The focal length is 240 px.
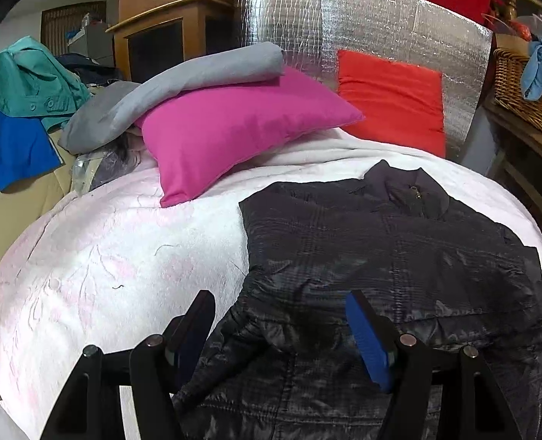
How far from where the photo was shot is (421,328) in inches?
5.62

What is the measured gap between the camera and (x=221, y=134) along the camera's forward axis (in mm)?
327

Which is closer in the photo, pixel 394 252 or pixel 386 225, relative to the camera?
pixel 394 252

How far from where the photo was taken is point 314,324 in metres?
0.160

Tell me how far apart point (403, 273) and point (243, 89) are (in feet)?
1.123

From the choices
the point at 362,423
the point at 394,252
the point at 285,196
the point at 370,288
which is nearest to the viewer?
the point at 362,423

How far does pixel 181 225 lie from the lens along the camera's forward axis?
30.3cm

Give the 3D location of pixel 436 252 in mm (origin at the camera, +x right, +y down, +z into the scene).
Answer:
(166, 31, 192)

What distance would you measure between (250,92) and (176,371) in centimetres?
37.8

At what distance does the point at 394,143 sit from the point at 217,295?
2.096 ft

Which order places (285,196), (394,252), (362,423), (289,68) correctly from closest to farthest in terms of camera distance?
(362,423)
(394,252)
(285,196)
(289,68)

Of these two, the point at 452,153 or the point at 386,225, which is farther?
the point at 452,153

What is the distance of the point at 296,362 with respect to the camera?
16.0 centimetres

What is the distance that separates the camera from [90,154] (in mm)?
392

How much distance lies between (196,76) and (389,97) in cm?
60.5

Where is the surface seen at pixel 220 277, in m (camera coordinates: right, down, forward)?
(-0.054, 0.061, 0.241)

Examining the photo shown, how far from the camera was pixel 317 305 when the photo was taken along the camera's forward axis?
16.8 cm

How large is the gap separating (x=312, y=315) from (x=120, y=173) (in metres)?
0.501

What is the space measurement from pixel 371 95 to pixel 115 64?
0.983 m

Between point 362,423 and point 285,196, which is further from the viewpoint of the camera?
point 285,196

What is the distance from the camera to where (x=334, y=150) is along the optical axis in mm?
473

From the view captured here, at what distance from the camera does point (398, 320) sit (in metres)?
0.147

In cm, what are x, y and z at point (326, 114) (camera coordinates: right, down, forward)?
(9.6, -18.7, 37.9)
